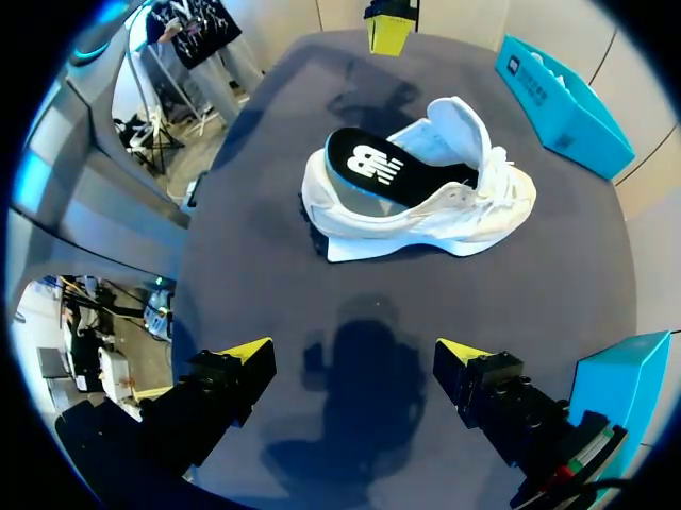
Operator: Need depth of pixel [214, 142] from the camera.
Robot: about 54.1 in
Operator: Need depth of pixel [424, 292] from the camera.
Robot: about 9.6 in
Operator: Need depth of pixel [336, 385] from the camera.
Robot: about 8.9 in
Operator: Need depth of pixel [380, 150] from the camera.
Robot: about 7.2 in
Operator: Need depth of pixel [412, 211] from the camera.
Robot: about 6.6 in
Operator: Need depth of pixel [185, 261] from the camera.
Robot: about 11.0 in
